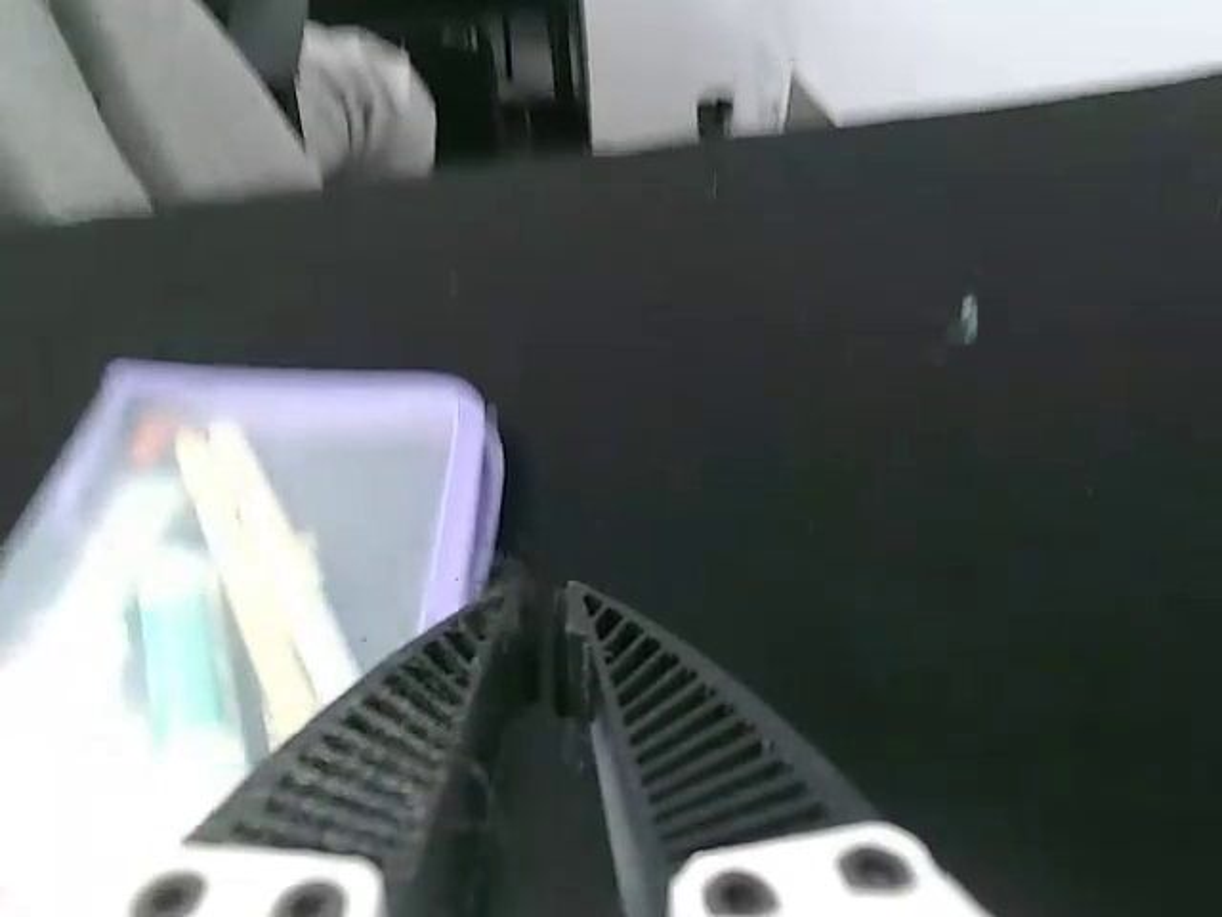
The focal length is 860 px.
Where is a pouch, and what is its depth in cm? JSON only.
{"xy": [270, 553], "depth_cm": 24.6}
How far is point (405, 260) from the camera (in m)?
0.322
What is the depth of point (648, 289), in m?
0.298
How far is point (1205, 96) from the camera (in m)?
0.343
